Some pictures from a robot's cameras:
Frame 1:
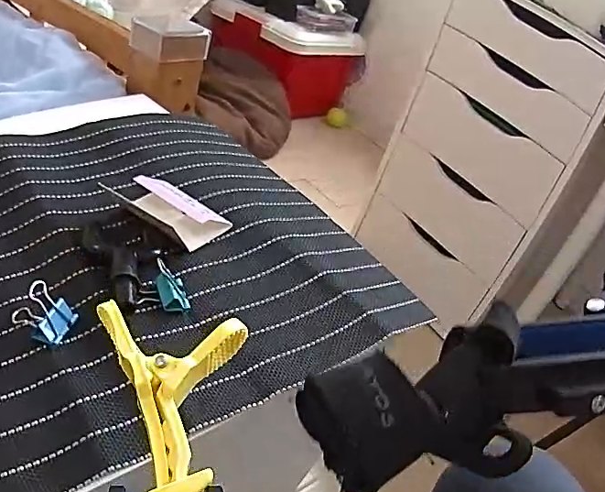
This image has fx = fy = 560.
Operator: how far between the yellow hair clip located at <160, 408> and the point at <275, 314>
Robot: 0.215 metres
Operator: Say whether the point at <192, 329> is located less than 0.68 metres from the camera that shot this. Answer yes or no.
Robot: Yes
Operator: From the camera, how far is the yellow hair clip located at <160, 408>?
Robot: 0.127 metres
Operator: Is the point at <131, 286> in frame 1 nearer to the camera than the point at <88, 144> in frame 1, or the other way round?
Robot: The point at <131, 286> in frame 1
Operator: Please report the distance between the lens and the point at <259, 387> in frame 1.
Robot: 0.291 metres
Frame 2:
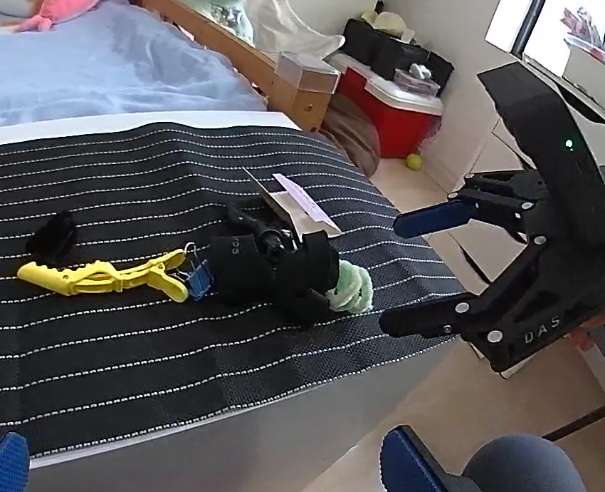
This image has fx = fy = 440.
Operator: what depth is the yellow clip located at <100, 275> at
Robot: 0.236 metres
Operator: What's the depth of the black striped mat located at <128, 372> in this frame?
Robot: 0.210 metres
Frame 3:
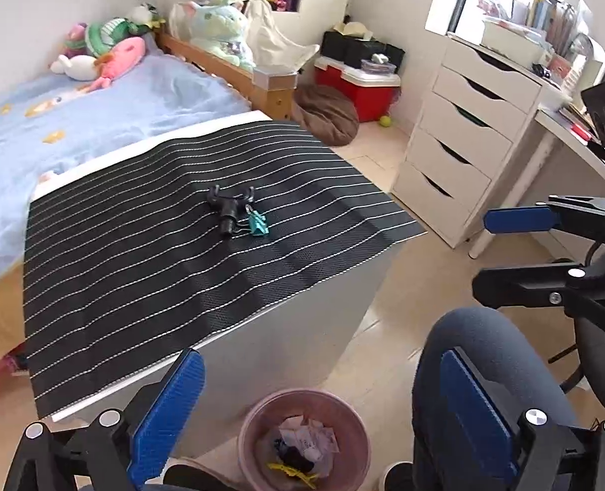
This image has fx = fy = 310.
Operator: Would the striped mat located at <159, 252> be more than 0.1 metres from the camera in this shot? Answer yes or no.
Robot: Yes
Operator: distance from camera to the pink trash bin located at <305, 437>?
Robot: 0.522 metres
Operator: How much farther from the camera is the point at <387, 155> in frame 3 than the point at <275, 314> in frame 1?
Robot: 1.095 metres
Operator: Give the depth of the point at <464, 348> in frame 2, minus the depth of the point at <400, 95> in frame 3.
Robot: -0.480 metres
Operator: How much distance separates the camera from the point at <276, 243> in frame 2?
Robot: 0.268 metres
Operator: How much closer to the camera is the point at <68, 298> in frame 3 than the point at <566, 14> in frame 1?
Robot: 0.691 metres
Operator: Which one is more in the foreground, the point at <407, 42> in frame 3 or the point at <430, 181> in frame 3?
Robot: The point at <430, 181> in frame 3
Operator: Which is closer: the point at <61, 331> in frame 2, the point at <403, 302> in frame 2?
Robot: The point at <61, 331> in frame 2
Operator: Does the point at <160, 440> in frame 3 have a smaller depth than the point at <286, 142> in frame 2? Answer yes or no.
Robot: Yes
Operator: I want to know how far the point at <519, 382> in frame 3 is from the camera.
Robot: 0.211 metres
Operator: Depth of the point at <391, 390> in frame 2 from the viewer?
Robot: 0.354 metres
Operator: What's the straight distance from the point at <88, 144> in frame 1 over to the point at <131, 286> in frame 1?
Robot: 0.193 metres
